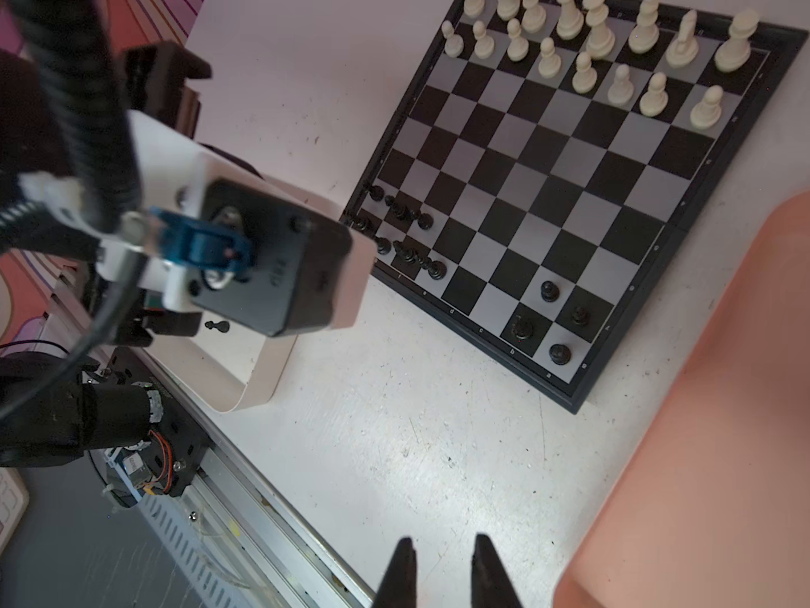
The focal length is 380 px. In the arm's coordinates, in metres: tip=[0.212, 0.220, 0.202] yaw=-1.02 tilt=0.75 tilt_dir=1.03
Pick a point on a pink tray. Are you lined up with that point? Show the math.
Pink tray: pixel (796, 543)
Spot straight below the gripper: (545, 465)
Error right in the picture: about 0.132 m
Error up in the picture: about -0.033 m
Picture right, in the arm's axes = (cos(yaw), sin(yaw)) = (cos(-1.02), sin(-1.02)) = (0.523, -0.852)
Picture up, in the arm's axes = (-sin(yaw), cos(yaw)) = (0.852, 0.523)
Move = error right * picture right + error up * picture up = 0.132 * (0.523, -0.852) + (-0.033) * (0.852, 0.523) = (0.041, -0.130) m
Goal = tip + move = (0.212, 0.220) + (0.041, -0.130) = (0.253, 0.090) m
Length of the move = sqrt(0.041^2 + (-0.130)^2) = 0.136 m
Lined up (within 0.02 m)? 0.136 >= 0.02, so no
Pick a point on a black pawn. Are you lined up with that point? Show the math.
Black pawn: pixel (559, 352)
Spot straight below the gripper: (545, 465)
Error right in the picture: about 0.016 m
Error up in the picture: about 0.069 m
Picture right, in the arm's axes = (cos(yaw), sin(yaw)) = (cos(-1.02), sin(-1.02)) = (0.523, -0.852)
Picture up, in the arm's axes = (-sin(yaw), cos(yaw)) = (0.852, 0.523)
Move = error right * picture right + error up * picture up = 0.016 * (0.523, -0.852) + 0.069 * (0.852, 0.523) = (0.067, 0.022) m
Goal = tip + move = (0.212, 0.220) + (0.067, 0.022) = (0.279, 0.242) m
Length of the move = sqrt(0.067^2 + 0.022^2) = 0.071 m
Lined up (within 0.02 m)? 0.071 >= 0.02, so no
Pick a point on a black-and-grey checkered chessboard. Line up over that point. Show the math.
Black-and-grey checkered chessboard: pixel (563, 188)
Spot straight below the gripper: (545, 465)
Error right in the picture: about 0.025 m
Error up in the picture: about 0.177 m
Picture right, in the arm's axes = (cos(yaw), sin(yaw)) = (cos(-1.02), sin(-1.02)) = (0.523, -0.852)
Picture up, in the arm's axes = (-sin(yaw), cos(yaw)) = (0.852, 0.523)
Move = error right * picture right + error up * picture up = 0.025 * (0.523, -0.852) + 0.177 * (0.852, 0.523) = (0.164, 0.071) m
Goal = tip + move = (0.212, 0.220) + (0.164, 0.071) = (0.376, 0.291) m
Length of the move = sqrt(0.164^2 + 0.071^2) = 0.179 m
Lined up before moving (within 0.02 m)? 0.179 >= 0.02, so no
